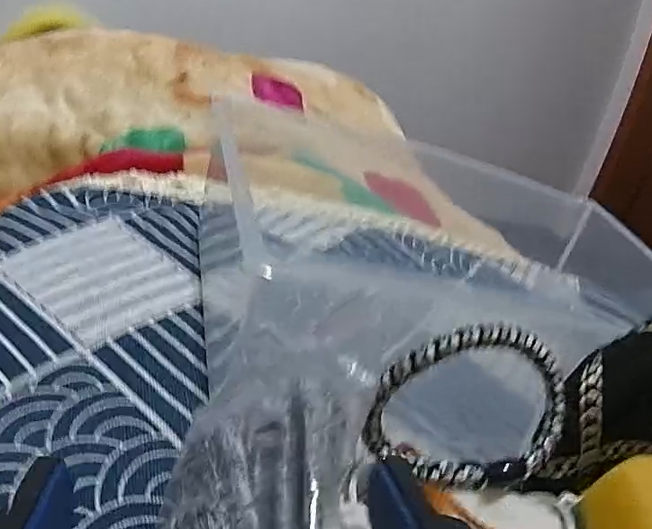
Q: I'd like the distance from the camera to the spot at column 95, row 228. [inches] Don't use digits.
A: Ten inches
Q: I'd like the distance from the camera to the spot at column 589, row 327. [inches] Don't use digits.
A: Seven inches
Q: I'd like the distance from the camera to the spot at column 157, row 436. [inches] Don't use digits.
A: Six inches
Q: I'd like the distance from the camera to the spot at column 363, row 92. [inches] Don't use digits.
A: Thirty-seven inches
